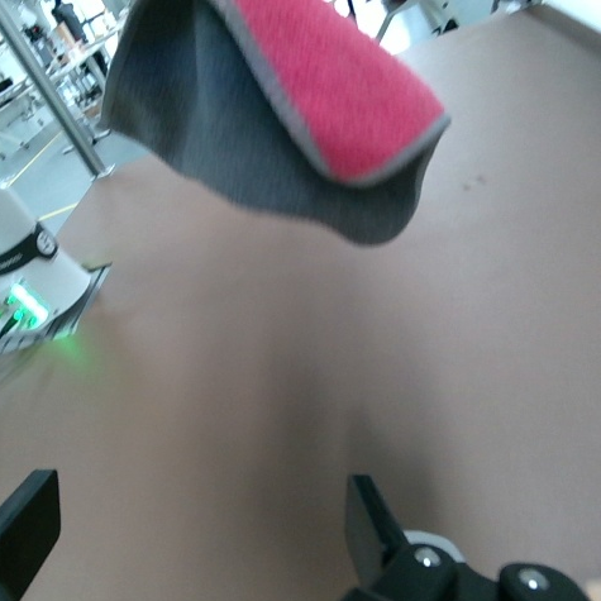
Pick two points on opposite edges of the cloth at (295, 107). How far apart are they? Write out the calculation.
Physical size ~ 14.2 cm
Endpoints: (121, 40), (428, 159)
Size in pixels = sqrt((428 - 121)**2 + (159 - 40)**2) = 329 px
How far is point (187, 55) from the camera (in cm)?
20.6
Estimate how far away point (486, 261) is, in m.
0.543
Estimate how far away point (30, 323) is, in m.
0.845
